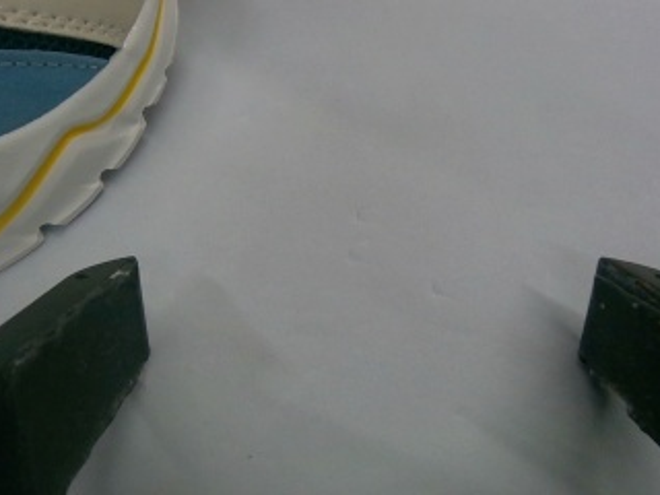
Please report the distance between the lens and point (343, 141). 12.2 centimetres
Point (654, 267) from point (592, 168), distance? 3.0 centimetres
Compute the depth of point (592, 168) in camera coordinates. 12.0 centimetres
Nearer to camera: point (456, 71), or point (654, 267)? Point (654, 267)
